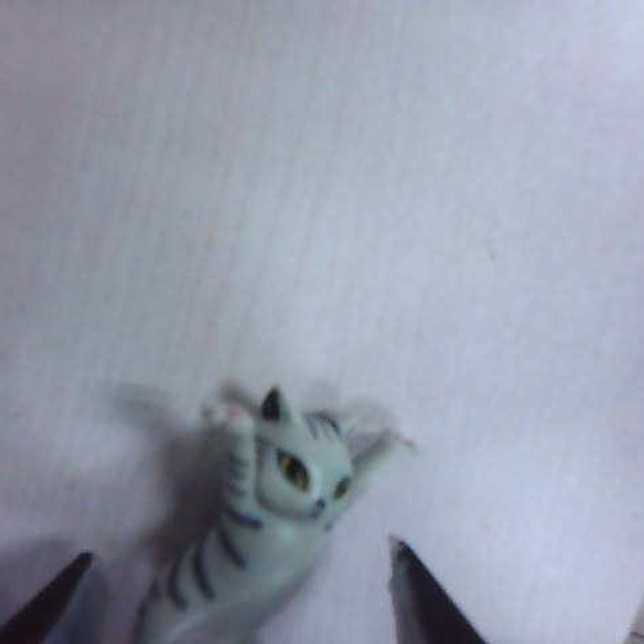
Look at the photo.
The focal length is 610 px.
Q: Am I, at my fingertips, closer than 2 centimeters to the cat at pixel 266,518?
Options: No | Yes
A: Yes
